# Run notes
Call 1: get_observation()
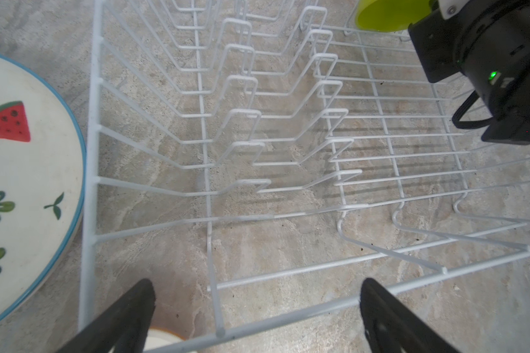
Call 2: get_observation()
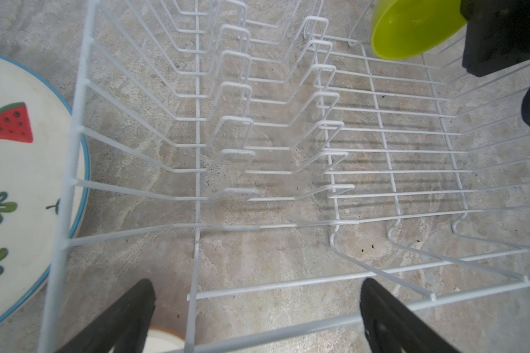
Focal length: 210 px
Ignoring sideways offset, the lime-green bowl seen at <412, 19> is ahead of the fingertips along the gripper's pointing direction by 10 inches.
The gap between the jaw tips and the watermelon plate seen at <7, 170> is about 8 inches.
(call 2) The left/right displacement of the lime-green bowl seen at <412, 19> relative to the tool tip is 8 inches to the right.
